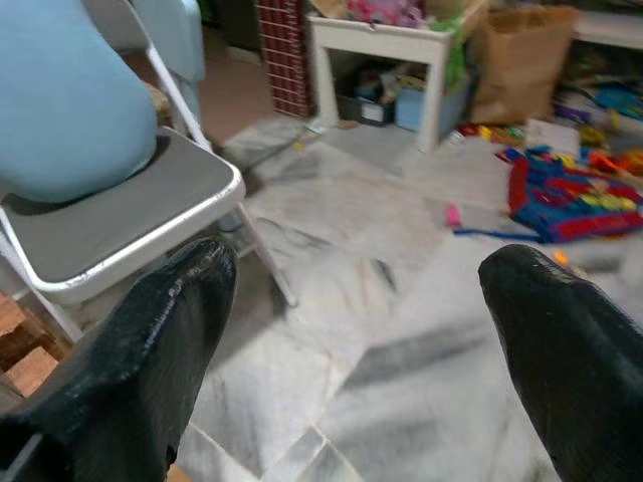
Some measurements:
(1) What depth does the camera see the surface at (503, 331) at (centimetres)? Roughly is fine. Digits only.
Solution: 9
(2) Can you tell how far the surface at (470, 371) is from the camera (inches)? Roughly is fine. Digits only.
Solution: 34
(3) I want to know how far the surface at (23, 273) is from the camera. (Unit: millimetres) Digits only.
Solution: 674
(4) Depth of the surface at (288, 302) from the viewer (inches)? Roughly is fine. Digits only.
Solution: 40
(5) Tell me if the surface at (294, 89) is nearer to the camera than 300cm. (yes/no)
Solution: Yes.
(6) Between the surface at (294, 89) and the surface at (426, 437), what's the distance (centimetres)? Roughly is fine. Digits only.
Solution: 124
